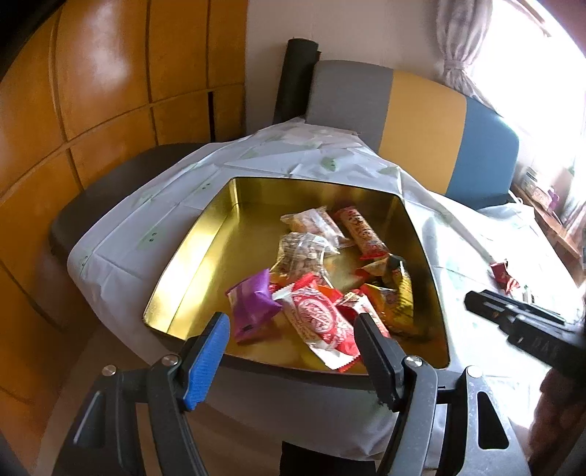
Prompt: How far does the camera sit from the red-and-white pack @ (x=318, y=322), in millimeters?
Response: 185 millimeters.

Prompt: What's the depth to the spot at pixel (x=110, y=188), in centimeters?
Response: 45.3 centimeters.

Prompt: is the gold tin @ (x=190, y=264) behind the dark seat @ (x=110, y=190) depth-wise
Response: No.

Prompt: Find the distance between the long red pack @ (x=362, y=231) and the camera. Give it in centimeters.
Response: 29.8 centimeters.

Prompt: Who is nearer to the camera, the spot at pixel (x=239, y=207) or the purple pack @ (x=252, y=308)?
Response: The purple pack @ (x=252, y=308).

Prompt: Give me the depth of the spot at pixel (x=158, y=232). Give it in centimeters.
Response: 32.2 centimeters.

